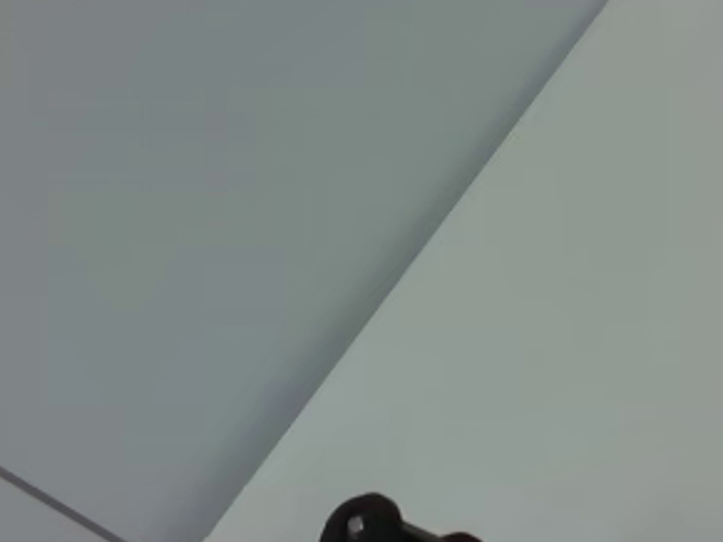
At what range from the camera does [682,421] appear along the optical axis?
20.73 inches

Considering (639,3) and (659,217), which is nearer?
(659,217)

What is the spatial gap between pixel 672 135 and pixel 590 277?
0.072 metres

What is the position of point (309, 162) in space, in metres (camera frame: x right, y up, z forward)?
(-0.024, 0.050, 0.693)

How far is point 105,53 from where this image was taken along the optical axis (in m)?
0.638

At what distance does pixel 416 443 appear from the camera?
63.6 centimetres

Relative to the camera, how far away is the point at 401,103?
705mm

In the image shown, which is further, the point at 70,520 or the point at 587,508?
the point at 70,520

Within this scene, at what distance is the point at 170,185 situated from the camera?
2.185 feet

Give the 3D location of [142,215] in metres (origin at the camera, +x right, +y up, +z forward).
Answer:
(-0.096, 0.025, 0.664)

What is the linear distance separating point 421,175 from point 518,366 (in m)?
0.140

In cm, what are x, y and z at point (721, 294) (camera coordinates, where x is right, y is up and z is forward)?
(13.1, -0.9, 54.8)

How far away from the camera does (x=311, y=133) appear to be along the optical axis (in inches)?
27.14

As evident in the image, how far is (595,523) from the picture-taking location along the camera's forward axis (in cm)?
52.9

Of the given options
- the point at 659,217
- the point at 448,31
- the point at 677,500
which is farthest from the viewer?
the point at 448,31

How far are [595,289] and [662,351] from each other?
58 millimetres

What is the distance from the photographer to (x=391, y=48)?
69.5 centimetres

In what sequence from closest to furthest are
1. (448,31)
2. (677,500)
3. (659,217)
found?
(677,500) → (659,217) → (448,31)

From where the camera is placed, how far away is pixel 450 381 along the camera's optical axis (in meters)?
0.642

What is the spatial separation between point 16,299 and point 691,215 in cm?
28.7

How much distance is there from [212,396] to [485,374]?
0.143 metres

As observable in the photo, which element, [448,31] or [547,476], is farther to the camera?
[448,31]

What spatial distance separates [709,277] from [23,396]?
300 millimetres
